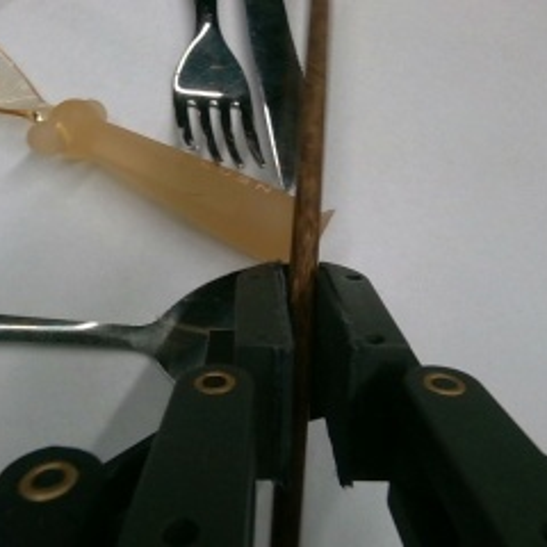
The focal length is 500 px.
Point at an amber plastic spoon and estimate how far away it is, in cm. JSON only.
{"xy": [149, 165], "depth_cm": 12.9}
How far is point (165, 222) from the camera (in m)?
0.135
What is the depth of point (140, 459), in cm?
6.6
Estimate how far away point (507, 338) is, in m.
0.134
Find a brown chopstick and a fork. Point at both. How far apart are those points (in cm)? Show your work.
Brown chopstick: pixel (304, 137), depth ~ 13.0 cm
Fork: pixel (219, 96), depth ~ 15.2 cm
Difference in the image plane ~ 3.0 cm
Depth difference = 15.2 - 13.0 = 2.2 cm
Total distance = sqrt(difference in the image plane**2 + depth difference**2) = sqrt(3.0**2 + 2.2**2) = 3.7 cm
